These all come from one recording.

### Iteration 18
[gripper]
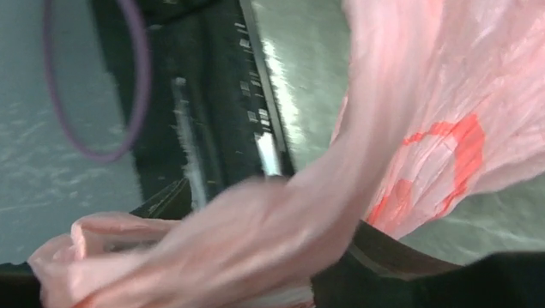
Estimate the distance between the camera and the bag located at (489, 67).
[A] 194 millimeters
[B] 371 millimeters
A

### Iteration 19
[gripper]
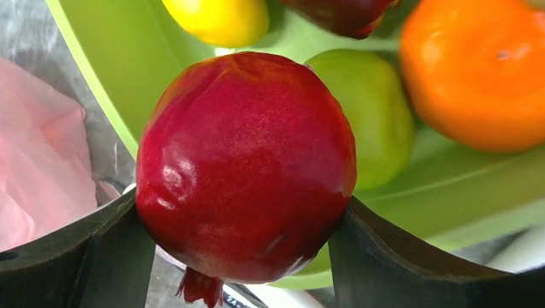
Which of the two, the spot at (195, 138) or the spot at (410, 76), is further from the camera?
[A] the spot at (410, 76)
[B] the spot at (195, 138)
A
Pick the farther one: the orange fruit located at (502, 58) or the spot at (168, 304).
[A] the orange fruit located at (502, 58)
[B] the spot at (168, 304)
B
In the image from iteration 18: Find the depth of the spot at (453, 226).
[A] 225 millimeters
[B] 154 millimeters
A
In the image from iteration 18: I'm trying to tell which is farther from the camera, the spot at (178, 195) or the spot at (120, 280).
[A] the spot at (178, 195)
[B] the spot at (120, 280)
A
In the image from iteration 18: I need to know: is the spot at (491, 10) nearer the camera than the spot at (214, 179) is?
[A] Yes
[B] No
A
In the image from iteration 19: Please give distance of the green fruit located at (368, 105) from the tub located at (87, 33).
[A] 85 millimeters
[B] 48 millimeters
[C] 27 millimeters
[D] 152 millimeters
D
